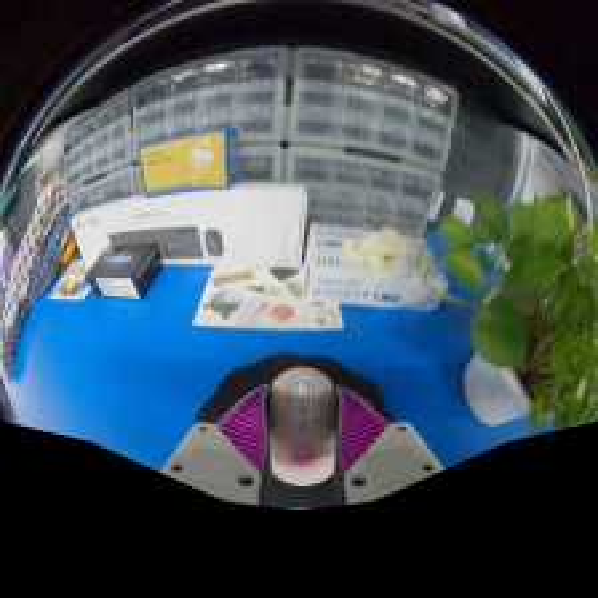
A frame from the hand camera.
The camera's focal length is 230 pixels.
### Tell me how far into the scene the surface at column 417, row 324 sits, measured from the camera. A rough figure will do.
Maybe 33 centimetres.

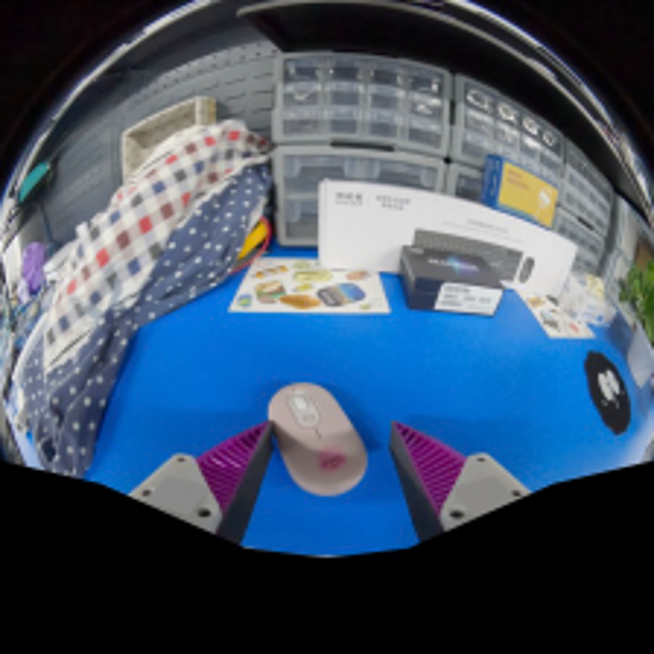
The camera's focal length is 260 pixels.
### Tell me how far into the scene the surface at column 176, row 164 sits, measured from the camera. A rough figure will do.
Maybe 26 centimetres.

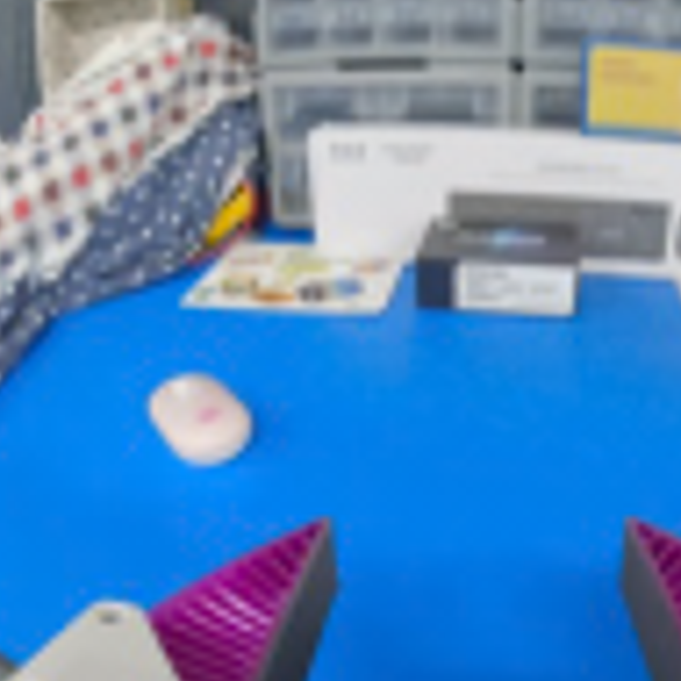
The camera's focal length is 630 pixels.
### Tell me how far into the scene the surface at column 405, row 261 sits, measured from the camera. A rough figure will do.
Maybe 66 centimetres.

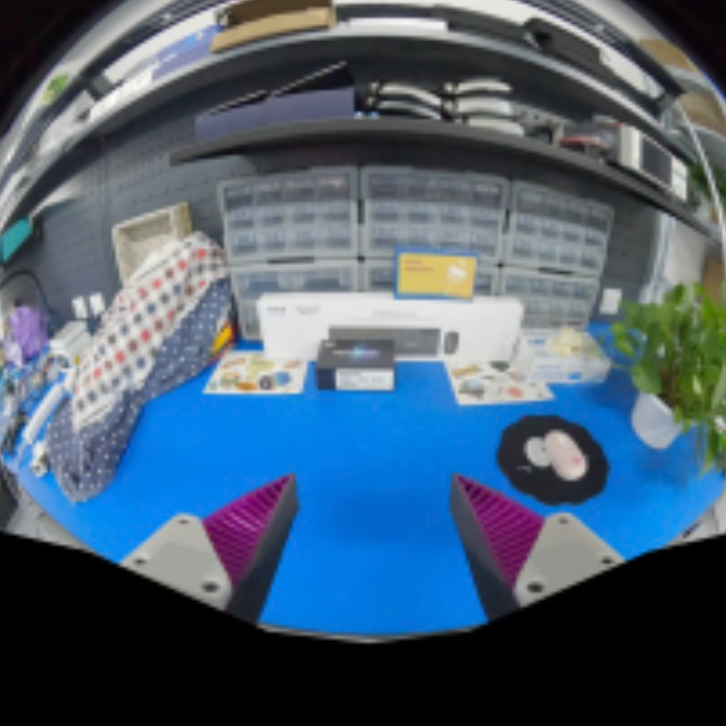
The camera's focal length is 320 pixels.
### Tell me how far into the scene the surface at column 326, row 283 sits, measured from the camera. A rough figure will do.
Maybe 64 centimetres.

